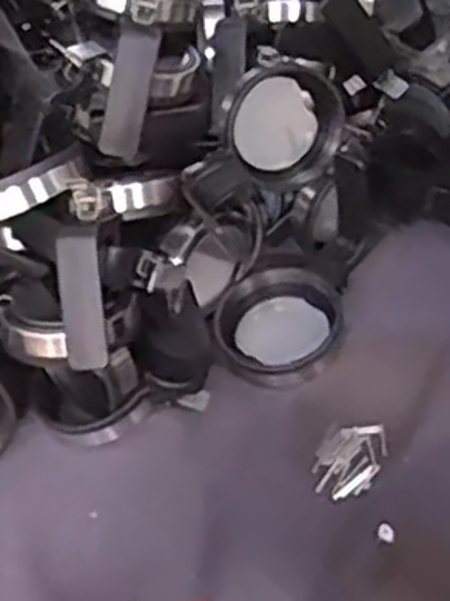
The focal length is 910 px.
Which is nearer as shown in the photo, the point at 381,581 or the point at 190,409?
the point at 381,581

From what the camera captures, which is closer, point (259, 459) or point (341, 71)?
point (259, 459)

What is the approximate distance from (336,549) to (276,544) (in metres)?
0.031

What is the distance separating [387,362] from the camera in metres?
0.504

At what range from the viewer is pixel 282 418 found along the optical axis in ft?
1.621

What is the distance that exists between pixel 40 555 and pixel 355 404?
0.174 metres

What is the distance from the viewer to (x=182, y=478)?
0.483 metres

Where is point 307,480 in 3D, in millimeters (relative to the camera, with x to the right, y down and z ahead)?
(41, 88, 466)

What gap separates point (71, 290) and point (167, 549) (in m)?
0.133

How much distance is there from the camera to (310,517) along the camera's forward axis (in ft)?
1.482

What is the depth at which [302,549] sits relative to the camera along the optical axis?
44.1 centimetres

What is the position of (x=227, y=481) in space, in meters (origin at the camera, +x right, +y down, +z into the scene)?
(0.002, 0.090, 0.476)

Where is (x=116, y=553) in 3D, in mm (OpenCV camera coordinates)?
(-52, 121, 465)

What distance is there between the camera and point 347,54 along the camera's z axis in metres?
0.529

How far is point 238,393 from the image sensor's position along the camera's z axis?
1.672 ft

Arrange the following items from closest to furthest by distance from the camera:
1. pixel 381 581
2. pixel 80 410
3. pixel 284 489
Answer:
pixel 381 581, pixel 284 489, pixel 80 410

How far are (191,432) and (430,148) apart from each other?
23.7 cm

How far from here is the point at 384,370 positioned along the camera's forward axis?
0.502 m

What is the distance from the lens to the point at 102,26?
0.502 meters

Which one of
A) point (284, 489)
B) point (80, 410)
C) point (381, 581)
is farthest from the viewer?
point (80, 410)

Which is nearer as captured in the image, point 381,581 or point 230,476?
point 381,581

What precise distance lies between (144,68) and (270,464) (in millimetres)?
215

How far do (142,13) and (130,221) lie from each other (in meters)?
0.115
